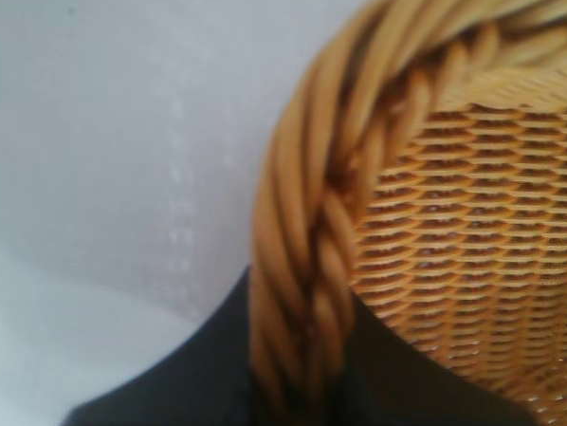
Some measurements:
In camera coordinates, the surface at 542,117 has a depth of 16cm.
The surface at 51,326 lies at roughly 17cm from the camera.
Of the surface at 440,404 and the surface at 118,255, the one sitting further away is the surface at 118,255.
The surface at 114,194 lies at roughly 16cm from the camera.
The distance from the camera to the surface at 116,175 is 16cm.
